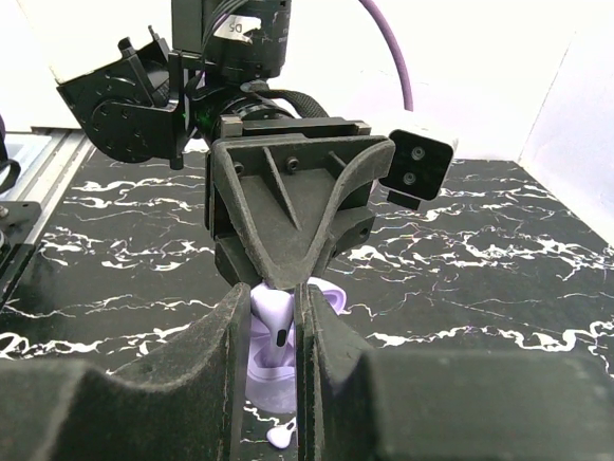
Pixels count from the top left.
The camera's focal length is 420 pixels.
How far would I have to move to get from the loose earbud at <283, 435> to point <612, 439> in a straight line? roughly 28.9 centimeters
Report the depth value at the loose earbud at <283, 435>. roughly 28.7 centimeters
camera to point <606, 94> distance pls roughly 61.1 centimeters
